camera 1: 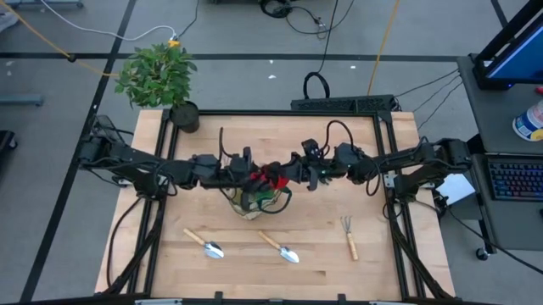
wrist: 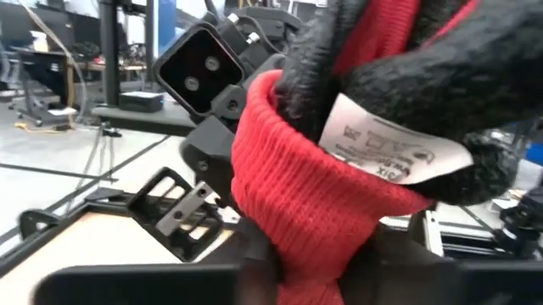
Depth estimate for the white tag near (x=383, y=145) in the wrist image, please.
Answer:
2.6 inches
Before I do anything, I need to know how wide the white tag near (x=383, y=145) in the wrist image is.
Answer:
0.5 inches
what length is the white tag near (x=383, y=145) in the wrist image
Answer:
1.3 inches
